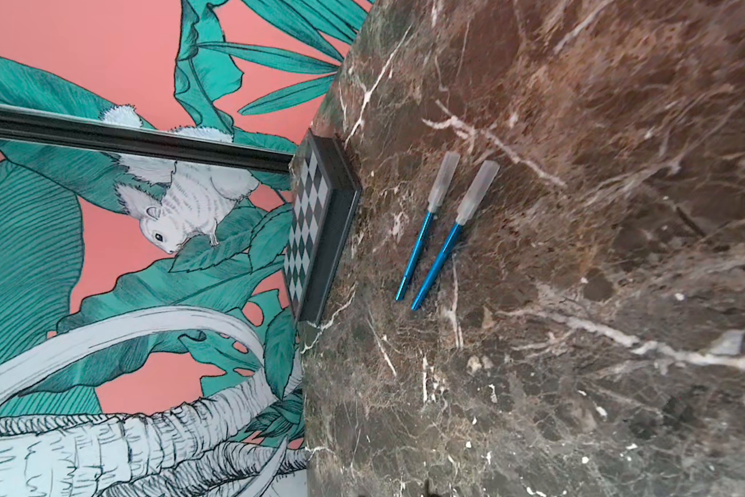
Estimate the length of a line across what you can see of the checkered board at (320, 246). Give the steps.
Physical span ≈ 25.5 cm
Endpoints: (315, 322), (329, 138)
Apparent span = √((329 - 315)² + (322 - 138)²) = 185 px
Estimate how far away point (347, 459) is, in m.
0.522
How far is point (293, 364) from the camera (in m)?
0.760
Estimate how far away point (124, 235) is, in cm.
66.3
